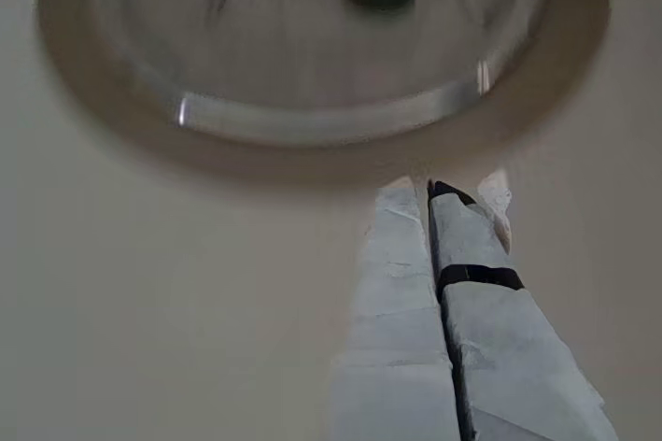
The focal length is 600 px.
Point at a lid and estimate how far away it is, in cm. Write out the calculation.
Pixel: (315, 11)
Edge pixels: (97, 16), (536, 16)
Size in the image = 536 - 97 = 439 px
Actual size ≈ 22.9 cm
Depth = focal length · actual size / size in the image = 600 · 22.9 / 439 = 31.3 cm
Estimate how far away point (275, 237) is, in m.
0.254
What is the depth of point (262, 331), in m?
0.234
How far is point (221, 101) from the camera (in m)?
0.286
